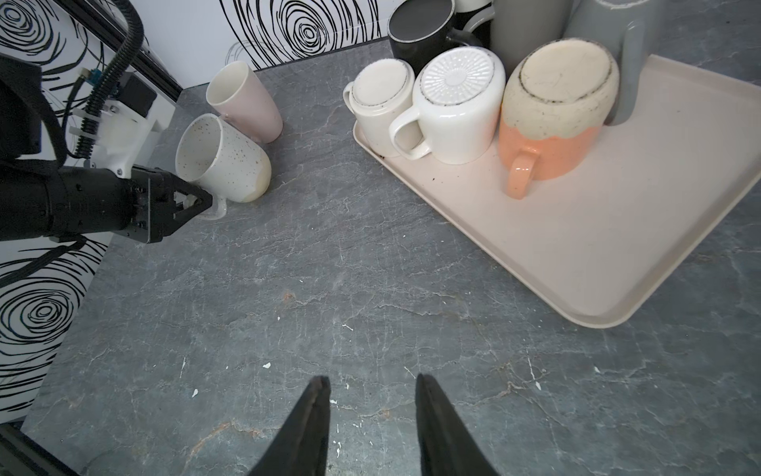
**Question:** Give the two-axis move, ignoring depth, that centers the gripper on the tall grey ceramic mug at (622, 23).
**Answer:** Right: 0.214 m / up: 0.136 m.

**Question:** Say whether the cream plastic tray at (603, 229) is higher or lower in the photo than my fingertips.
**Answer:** Higher.

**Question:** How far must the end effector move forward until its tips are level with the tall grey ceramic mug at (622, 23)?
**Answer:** 0.211 m.

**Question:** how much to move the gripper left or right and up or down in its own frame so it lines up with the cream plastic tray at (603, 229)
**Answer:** Right: 0.228 m / down: 0.022 m.

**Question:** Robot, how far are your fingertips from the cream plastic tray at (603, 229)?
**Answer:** 0.284 m.

